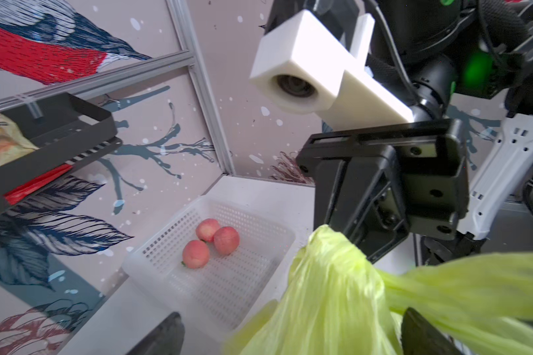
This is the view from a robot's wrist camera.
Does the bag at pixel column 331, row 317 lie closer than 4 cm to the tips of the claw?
Yes
